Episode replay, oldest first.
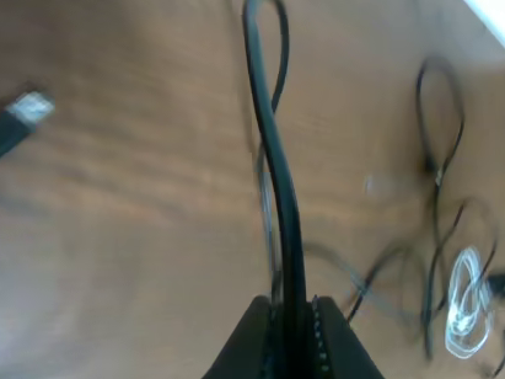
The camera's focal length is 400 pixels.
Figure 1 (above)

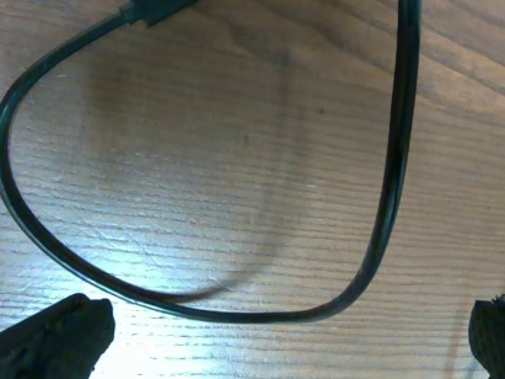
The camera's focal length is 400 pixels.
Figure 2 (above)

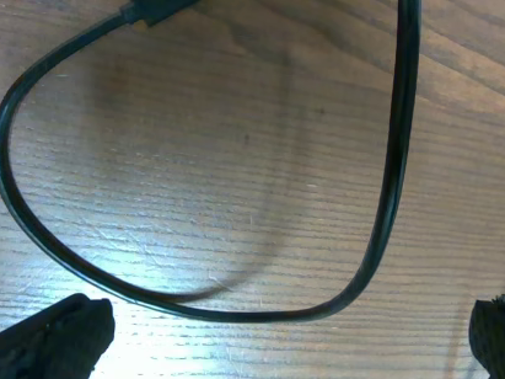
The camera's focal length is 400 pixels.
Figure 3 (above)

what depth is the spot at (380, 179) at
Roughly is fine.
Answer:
About 20 cm.
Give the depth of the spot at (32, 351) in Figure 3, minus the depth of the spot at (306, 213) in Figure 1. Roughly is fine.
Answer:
-25 cm.
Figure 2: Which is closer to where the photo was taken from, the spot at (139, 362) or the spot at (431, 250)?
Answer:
The spot at (139, 362).
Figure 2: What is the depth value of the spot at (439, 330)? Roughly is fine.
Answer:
About 22 cm.
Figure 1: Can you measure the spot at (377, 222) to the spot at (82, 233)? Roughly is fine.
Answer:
About 28 cm.
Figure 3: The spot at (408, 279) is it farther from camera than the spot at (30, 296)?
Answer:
Yep.
